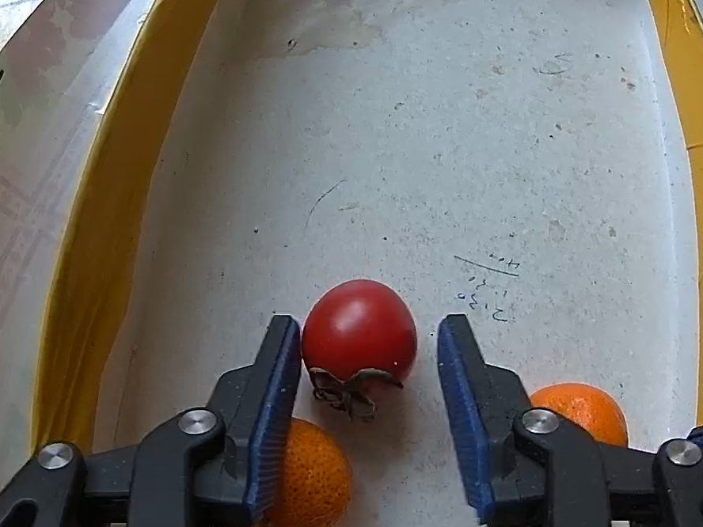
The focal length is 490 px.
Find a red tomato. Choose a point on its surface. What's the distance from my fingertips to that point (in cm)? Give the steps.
Where the fingertips would meet: at (367, 331), depth ≈ 13.1 cm
Red tomato: at (359, 325), depth ≈ 10.7 cm
Forward = object depth − fingertip depth = 10.7 − 13.1 = -2.4 cm
Right of the fingertips ≈ -0.2 cm
Down from the fingertips ≈ -0.7 cm
Distance = √(forward² + right² + down²) = √((-2.4)² + (-0.2)² + (-0.7)²) = 2.5 cm
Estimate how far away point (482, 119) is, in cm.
17.2
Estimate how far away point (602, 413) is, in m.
0.111
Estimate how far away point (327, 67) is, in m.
0.169
